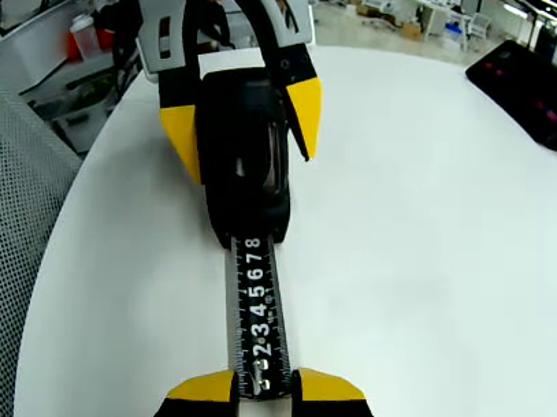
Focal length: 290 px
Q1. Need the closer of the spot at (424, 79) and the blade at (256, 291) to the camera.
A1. The blade at (256, 291)

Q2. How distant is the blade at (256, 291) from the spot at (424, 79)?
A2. Around 41.0 centimeters

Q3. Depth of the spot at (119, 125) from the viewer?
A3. Around 28.3 centimeters

